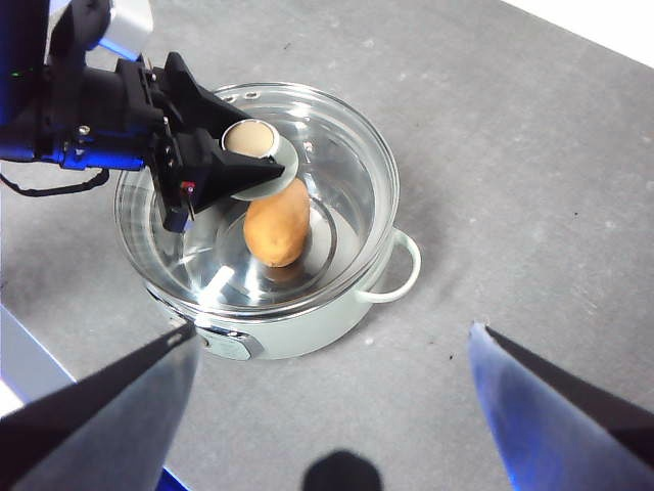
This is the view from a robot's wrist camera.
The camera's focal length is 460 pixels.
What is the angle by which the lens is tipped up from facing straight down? ~26 deg
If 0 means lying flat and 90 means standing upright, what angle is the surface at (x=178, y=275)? ~67 deg
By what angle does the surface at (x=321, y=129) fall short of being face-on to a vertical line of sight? ~62 deg
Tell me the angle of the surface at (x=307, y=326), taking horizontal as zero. ~86 deg
